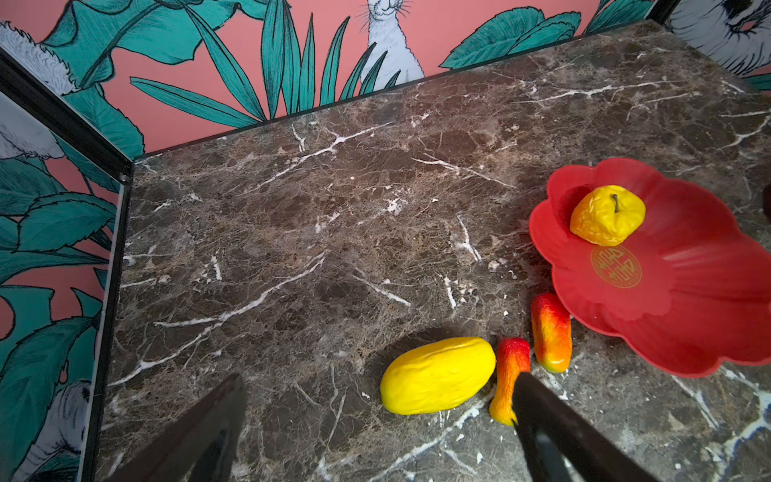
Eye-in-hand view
[request] When you look at this photo, can you tell me which of the two, the yellow oblong fruit located at x=437, y=375 or the red flower-shaped fruit bowl located at x=673, y=290, is positioned farther away from the camera that took it?
1: the yellow oblong fruit
2: the red flower-shaped fruit bowl
[reply] 2
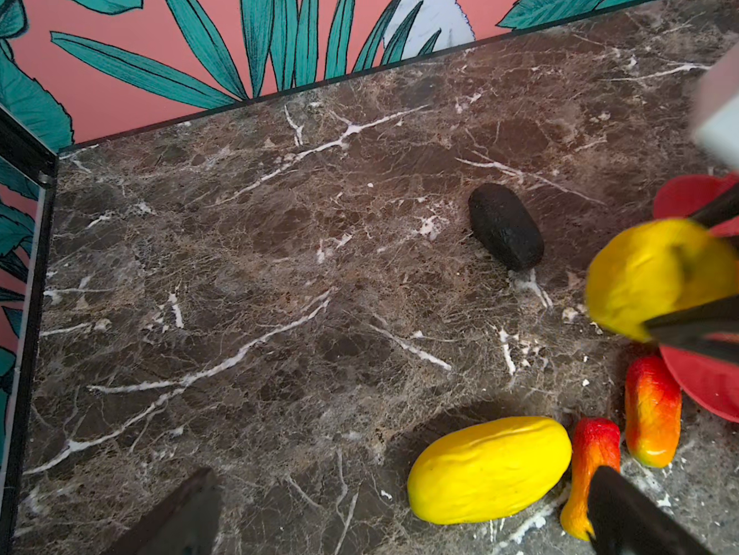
[request] When you look at this photo, can you tell me which of the two, the round yellow fruit located at x=665, y=267 or the yellow oblong fruit located at x=488, y=470, is positioned farther away from the camera that took it?
1: the round yellow fruit
2: the yellow oblong fruit
[reply] 2
